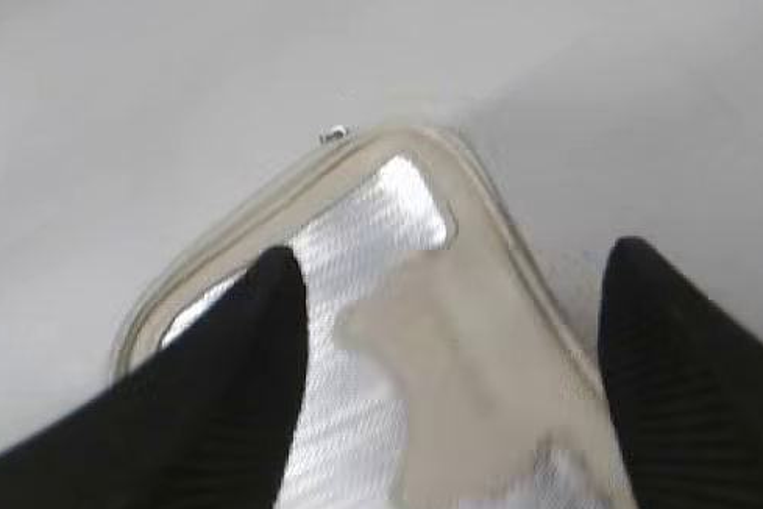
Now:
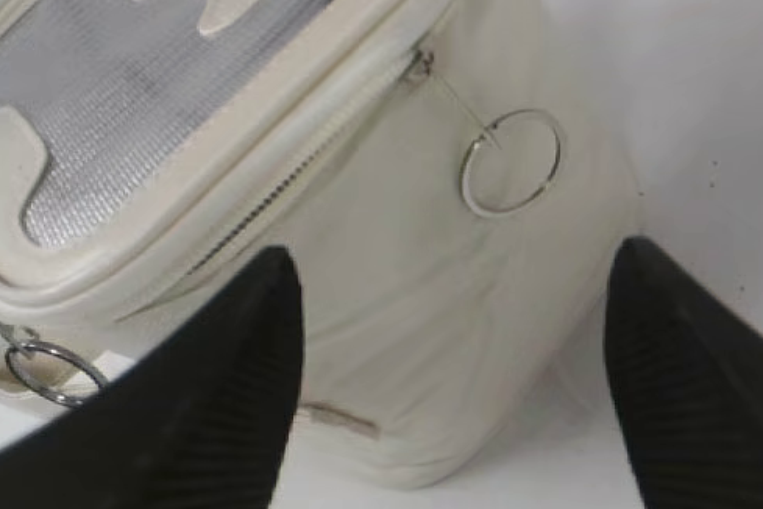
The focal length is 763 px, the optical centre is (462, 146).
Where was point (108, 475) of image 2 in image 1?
on the gripper
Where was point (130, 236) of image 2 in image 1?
out of view
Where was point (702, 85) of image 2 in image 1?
out of view
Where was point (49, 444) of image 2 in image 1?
on the gripper
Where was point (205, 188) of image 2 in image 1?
out of view
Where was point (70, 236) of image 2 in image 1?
out of view
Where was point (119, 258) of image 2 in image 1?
out of view
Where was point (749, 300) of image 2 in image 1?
out of view
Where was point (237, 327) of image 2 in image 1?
on the gripper
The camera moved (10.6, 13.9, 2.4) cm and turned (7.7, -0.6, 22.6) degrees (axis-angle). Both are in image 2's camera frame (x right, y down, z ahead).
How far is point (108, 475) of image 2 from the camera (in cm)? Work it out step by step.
In image 1: it moves with the camera, so can't triangulate
Depth by eye ≈ 6.5 cm
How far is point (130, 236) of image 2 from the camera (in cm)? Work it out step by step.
In image 1: out of view, so can't triangulate
Depth by eye ≈ 14.6 cm
